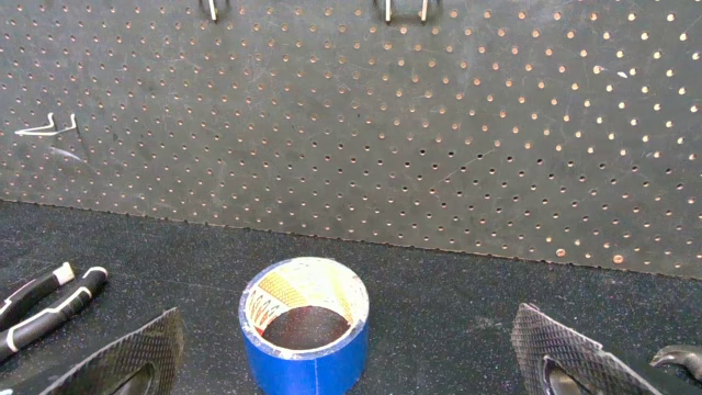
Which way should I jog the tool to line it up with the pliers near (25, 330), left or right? Left.
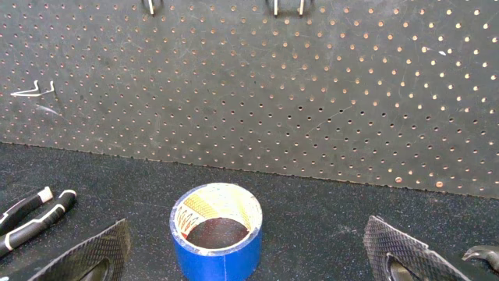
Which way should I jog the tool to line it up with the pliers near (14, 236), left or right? Left.
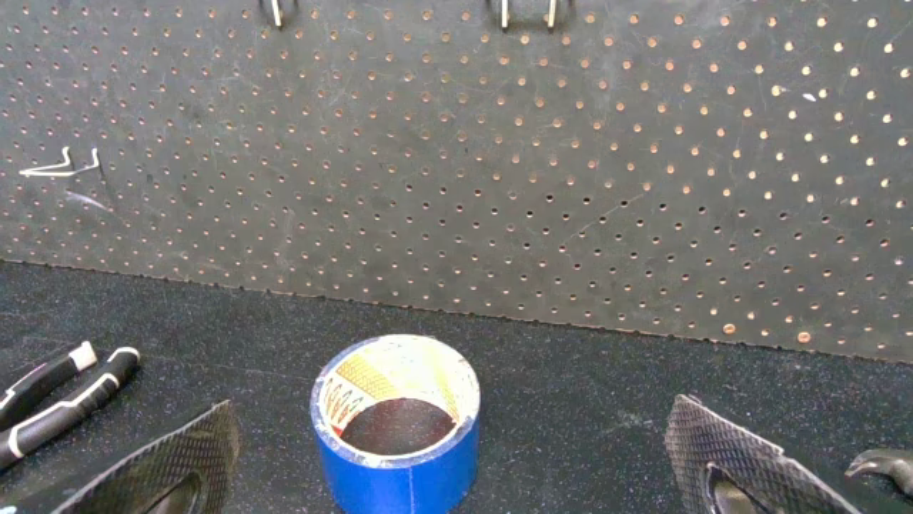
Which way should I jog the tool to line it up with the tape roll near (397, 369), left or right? Left.
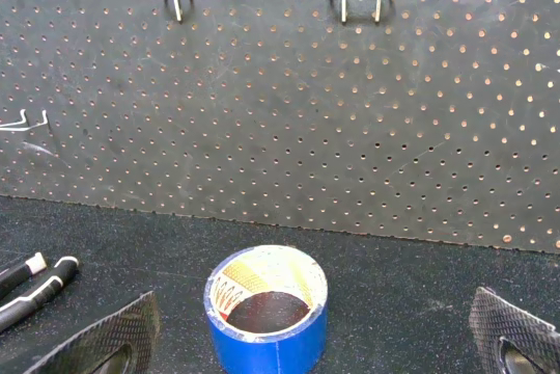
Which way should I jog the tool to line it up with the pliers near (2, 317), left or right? Left.
